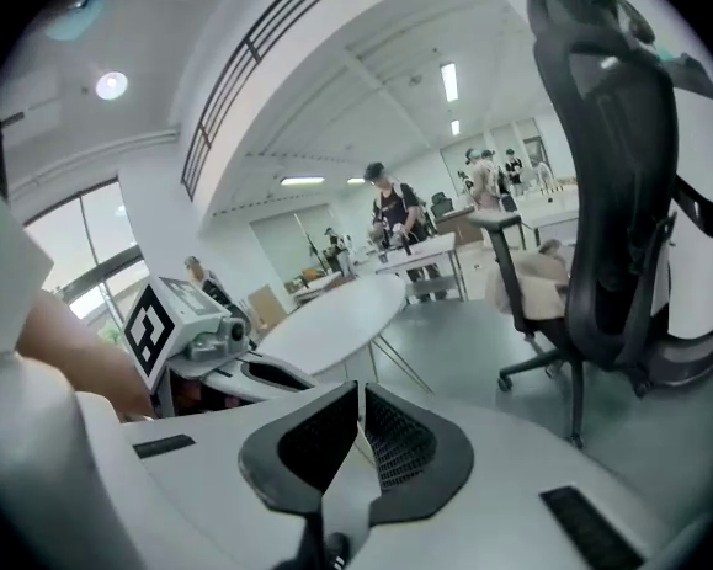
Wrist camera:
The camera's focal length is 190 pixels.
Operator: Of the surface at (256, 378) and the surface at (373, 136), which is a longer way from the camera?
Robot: The surface at (373, 136) sits farther back.
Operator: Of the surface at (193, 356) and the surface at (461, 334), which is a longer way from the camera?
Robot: The surface at (461, 334) sits farther back.
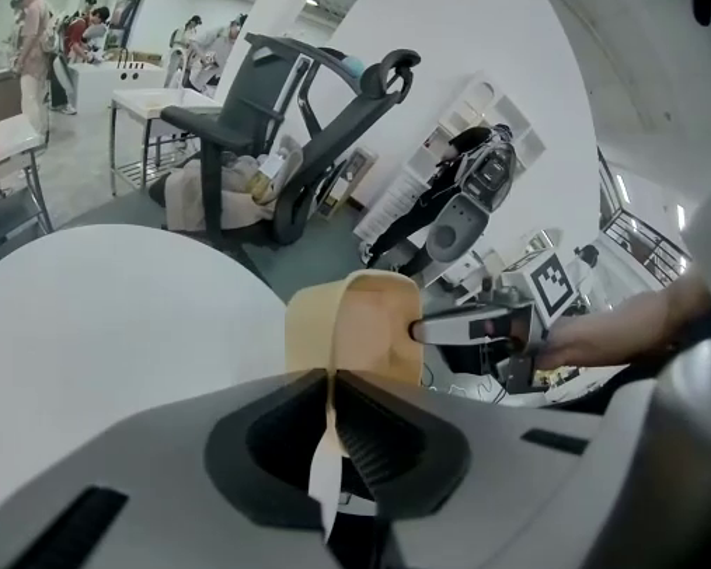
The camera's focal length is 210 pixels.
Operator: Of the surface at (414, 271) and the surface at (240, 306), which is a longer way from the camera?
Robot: The surface at (414, 271) sits farther back.
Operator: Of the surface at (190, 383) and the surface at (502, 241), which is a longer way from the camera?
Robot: The surface at (502, 241) sits farther back.
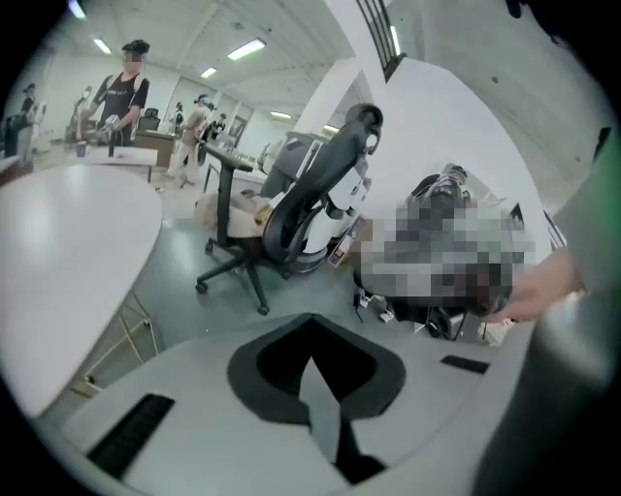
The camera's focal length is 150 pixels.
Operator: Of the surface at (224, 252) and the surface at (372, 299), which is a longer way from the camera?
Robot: The surface at (372, 299) sits farther back.
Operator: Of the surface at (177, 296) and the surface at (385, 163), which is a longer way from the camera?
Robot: The surface at (385, 163) sits farther back.
